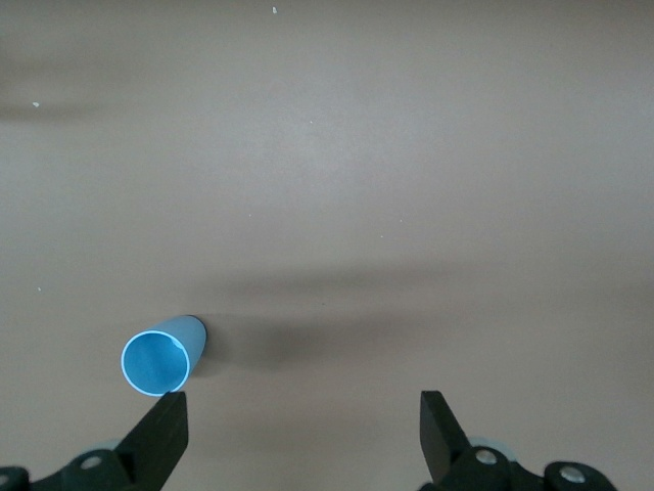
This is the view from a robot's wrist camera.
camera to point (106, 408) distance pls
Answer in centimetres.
The camera is 58 centimetres from point (106, 408).
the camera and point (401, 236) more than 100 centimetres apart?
no
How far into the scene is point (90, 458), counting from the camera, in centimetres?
The camera is 10 centimetres from point (90, 458).
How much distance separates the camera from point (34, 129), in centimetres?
Its depth is about 51 centimetres.
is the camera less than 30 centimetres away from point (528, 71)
no
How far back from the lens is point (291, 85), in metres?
Approximately 0.51 metres.
